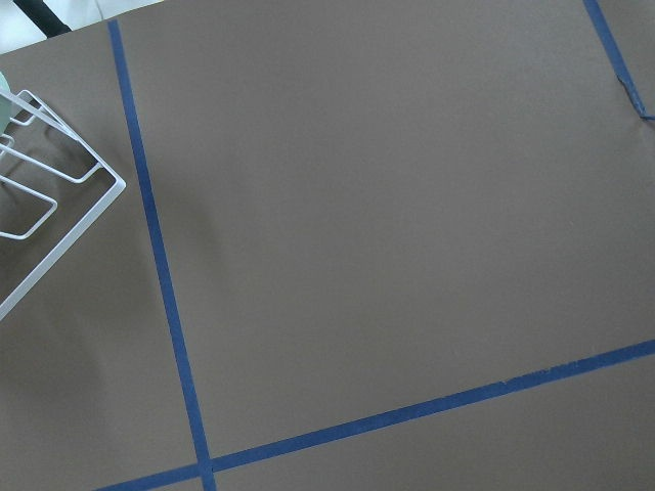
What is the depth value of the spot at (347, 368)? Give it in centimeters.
36.4 centimeters.
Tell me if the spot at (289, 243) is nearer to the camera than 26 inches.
Yep.
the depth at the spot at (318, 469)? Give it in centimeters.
35.5 centimeters.
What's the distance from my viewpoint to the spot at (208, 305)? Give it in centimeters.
38.3 centimeters.
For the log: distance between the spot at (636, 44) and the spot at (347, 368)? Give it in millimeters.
349 millimeters.
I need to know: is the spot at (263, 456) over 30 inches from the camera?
Nope.
